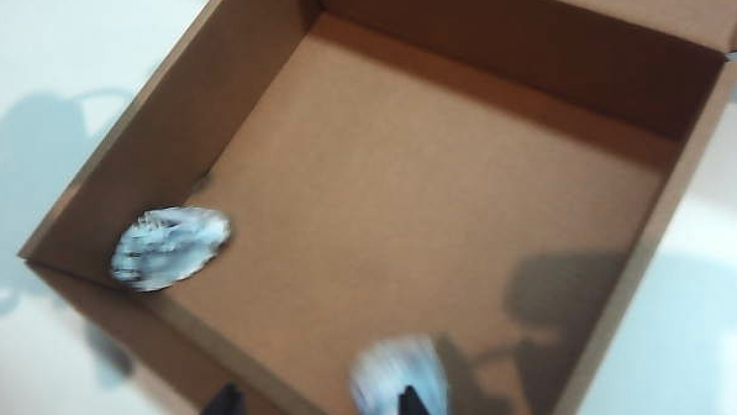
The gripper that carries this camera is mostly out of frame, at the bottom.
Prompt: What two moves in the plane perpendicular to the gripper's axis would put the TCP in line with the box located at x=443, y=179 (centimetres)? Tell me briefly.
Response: Go 3.6cm to the right and 4.8cm down.

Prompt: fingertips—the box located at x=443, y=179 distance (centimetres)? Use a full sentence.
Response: Right now, the box located at x=443, y=179 is 17.0cm from the gripper tips.

